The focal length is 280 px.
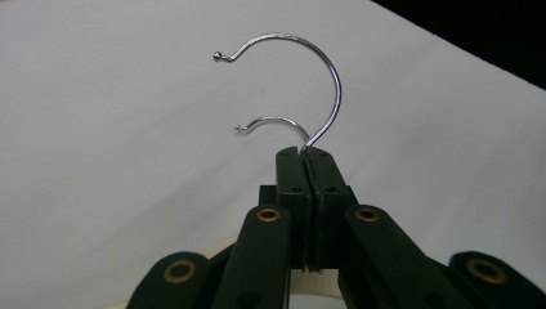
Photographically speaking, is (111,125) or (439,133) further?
(439,133)

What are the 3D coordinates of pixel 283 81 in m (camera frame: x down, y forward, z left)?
(-0.060, 0.229, -0.009)

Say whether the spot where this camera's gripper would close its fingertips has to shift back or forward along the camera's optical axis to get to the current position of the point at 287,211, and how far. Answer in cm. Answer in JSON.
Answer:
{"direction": "back", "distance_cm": 3.9}

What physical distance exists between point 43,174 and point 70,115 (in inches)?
1.81

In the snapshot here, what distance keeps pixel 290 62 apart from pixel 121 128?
0.475 feet

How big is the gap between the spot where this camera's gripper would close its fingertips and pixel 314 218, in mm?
34

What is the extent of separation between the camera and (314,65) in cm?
24.6

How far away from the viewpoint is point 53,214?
5.82 inches

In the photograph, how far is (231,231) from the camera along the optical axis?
15.4 centimetres

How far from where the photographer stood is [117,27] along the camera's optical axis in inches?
9.62

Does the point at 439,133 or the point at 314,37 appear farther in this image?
the point at 314,37

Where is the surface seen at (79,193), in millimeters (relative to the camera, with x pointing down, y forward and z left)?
(22, 156, 109)

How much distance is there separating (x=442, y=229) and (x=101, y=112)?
0.233 metres

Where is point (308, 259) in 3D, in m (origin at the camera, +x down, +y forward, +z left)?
(0.032, 0.085, -0.011)

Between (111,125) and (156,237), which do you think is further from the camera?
(111,125)

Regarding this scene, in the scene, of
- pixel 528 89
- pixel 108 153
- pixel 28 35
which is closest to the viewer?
pixel 108 153

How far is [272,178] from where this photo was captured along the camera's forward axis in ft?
0.578

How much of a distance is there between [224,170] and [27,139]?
12.3 centimetres

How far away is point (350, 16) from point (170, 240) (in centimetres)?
28.5

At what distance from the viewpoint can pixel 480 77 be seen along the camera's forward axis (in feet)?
0.859

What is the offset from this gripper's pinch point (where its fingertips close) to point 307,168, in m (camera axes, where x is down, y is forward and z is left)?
(-0.003, -0.016, -0.002)

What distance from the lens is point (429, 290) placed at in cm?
5.0

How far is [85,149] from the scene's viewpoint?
0.565 ft

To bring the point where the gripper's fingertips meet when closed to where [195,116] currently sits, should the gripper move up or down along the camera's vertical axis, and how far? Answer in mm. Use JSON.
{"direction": "up", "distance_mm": 34}

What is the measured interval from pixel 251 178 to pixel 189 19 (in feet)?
0.593

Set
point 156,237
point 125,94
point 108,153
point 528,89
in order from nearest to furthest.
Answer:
point 156,237, point 108,153, point 125,94, point 528,89

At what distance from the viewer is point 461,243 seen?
0.163m
